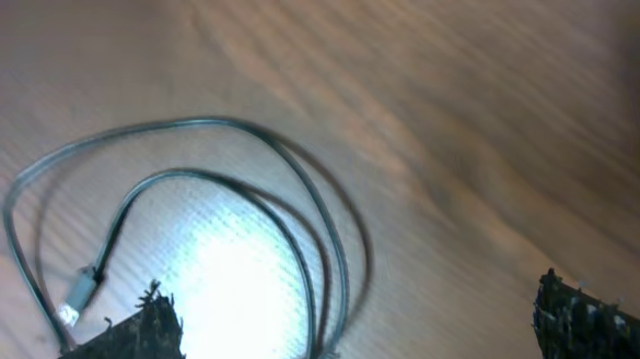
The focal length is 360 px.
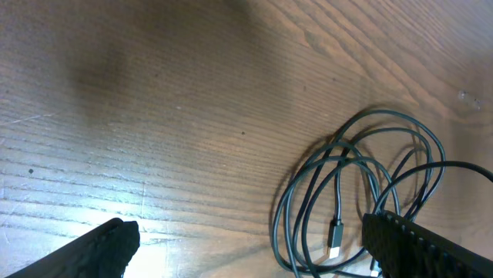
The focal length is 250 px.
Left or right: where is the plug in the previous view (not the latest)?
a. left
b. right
a.
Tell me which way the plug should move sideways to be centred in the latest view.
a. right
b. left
b.
